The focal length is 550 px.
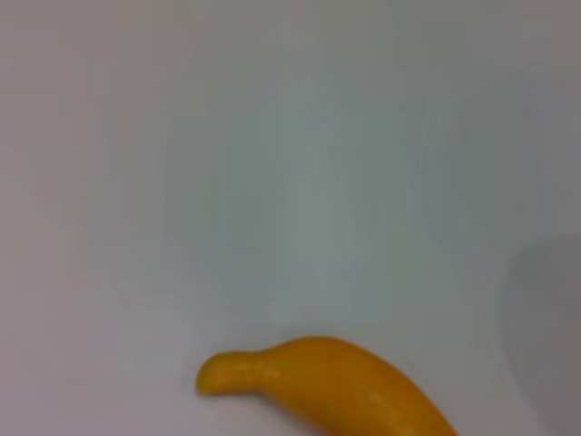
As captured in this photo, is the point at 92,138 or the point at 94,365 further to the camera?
the point at 92,138

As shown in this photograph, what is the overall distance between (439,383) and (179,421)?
0.380ft

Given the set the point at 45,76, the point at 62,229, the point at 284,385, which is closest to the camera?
the point at 284,385

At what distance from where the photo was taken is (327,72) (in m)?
0.35

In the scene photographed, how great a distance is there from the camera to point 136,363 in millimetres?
232

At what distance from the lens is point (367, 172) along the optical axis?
314mm

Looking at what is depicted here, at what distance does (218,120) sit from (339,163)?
0.07m

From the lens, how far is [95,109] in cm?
30.4

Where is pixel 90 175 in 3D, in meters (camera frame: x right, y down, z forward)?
(-0.097, -0.022, 0.278)

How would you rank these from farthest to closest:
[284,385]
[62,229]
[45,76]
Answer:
[45,76], [62,229], [284,385]

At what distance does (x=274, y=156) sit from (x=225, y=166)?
1.15 inches

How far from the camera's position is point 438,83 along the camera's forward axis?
14.51 inches

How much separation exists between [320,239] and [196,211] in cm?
6.4

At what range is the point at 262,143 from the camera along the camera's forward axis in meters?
0.31

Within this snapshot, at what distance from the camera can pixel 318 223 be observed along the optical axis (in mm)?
288

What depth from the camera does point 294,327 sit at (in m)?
0.25

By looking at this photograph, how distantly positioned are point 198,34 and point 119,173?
0.12m

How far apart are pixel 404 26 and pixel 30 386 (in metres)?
0.32

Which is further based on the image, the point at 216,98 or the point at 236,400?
the point at 216,98

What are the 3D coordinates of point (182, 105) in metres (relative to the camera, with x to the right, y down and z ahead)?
(-0.058, -0.066, 0.317)

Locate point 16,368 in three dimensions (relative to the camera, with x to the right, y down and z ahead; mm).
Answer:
(-107, 59, 223)

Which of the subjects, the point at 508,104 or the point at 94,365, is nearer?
the point at 94,365

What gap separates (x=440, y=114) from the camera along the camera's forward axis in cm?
35.1
